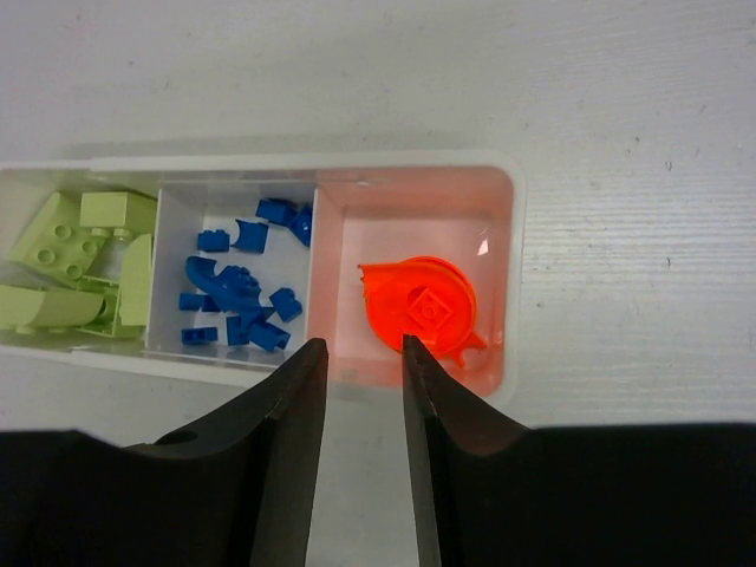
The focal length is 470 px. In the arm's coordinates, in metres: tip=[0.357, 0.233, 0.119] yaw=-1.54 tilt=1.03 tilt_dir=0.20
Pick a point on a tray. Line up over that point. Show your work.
Tray: at (512, 295)
Where the gripper would land: (420, 347)
Offset right in the picture ≈ 0.047 m
Offset up in the picture ≈ 0.018 m
Picture right, in the arm's axes = (cos(yaw), sin(yaw)) = (cos(-1.54), sin(-1.54)) = (0.031, -1.000)
Picture up, in the arm's axes = (-sin(yaw), cos(yaw)) = (1.000, 0.031)
Move = offset right * picture right + offset up * picture up = 0.047 * (0.031, -1.000) + 0.018 * (1.000, 0.031) = (0.019, -0.046) m
New position = tip + move = (0.357, 0.233) + (0.019, -0.046) = (0.376, 0.187) m
Length of the move = sqrt(0.019^2 + (-0.046)^2) = 0.050 m
Lined up to begin with (within 0.02 m)? 0.050 >= 0.02, so no
